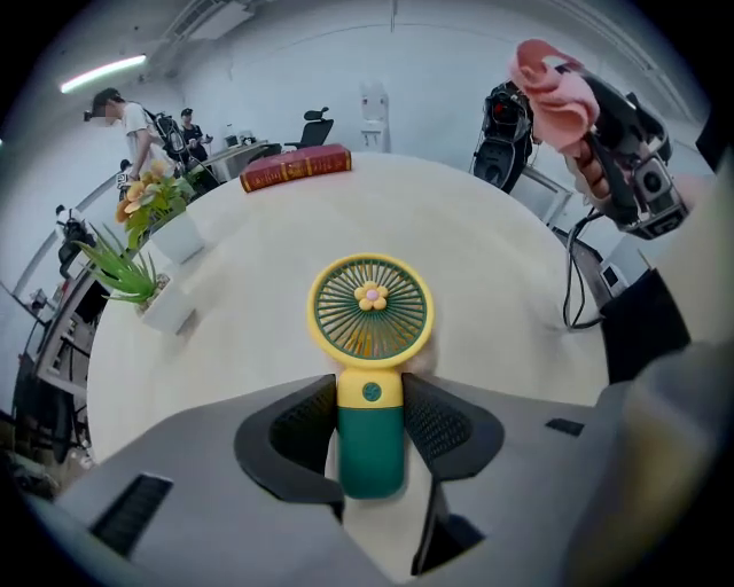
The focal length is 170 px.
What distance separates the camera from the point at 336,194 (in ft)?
0.989

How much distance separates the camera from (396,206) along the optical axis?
266 millimetres

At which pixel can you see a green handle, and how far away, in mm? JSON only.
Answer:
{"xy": [372, 447], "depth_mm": 84}

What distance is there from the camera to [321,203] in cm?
27.7

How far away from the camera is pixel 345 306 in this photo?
0.385 ft

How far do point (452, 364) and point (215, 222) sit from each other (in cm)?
44.2

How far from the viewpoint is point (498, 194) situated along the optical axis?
0.345 metres

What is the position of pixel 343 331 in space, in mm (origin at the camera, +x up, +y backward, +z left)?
(-26, -112, 15)

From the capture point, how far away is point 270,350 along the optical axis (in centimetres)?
12.8

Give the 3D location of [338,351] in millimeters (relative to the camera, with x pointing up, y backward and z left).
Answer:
(-37, -106, 18)

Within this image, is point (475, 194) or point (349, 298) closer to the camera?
point (349, 298)

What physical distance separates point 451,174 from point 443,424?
1.822ft

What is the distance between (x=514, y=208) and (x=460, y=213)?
190 millimetres

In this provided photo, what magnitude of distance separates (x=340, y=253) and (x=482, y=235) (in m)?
0.206

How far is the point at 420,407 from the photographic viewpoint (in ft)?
0.285

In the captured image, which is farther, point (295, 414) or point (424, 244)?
point (424, 244)

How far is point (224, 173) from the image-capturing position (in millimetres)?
1886

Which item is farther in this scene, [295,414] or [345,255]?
[345,255]
